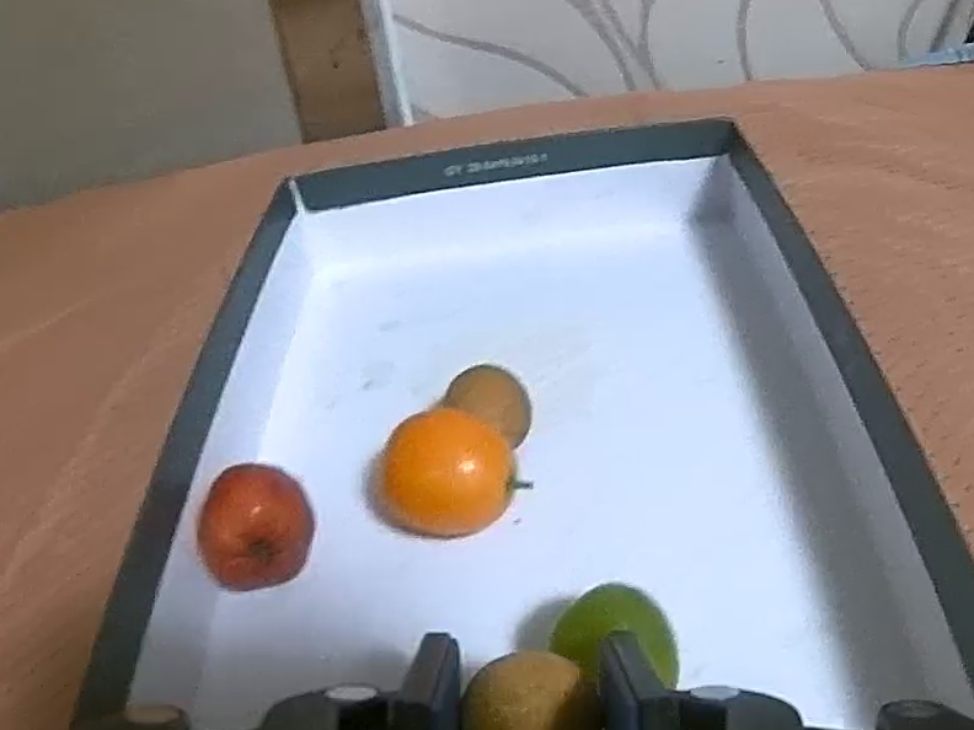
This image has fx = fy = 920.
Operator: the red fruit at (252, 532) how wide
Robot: 2.9cm
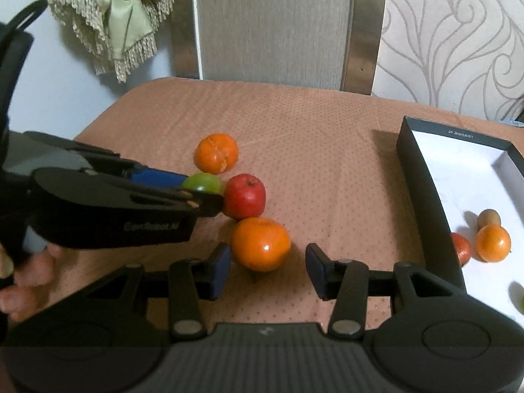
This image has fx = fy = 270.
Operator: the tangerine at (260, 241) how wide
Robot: 3.6cm
